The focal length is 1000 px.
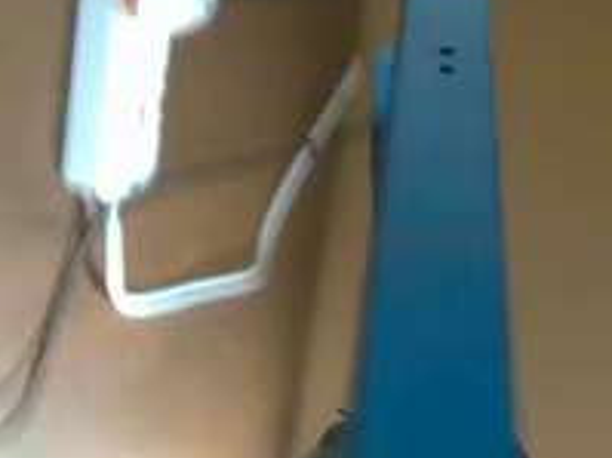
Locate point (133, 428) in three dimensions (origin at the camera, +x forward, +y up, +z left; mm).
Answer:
(755, -141, 119)

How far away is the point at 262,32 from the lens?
2.497ft

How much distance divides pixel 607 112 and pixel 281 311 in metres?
0.35

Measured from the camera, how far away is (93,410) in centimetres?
69.5

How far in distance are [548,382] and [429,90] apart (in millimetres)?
834

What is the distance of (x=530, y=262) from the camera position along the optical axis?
35.15 inches

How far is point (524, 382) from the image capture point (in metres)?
0.92

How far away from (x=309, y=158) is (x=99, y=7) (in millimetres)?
376

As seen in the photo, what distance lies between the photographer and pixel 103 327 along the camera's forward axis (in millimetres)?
677

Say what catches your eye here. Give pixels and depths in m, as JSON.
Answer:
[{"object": "thin blue slab", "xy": [438, 339], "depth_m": 0.090}]

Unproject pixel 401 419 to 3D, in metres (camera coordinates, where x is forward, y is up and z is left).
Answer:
(0.084, -0.016, -0.008)

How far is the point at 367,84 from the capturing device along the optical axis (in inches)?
37.00

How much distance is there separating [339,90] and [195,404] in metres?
0.31

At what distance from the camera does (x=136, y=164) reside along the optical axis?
0.62 metres

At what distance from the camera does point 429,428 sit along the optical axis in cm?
8.3
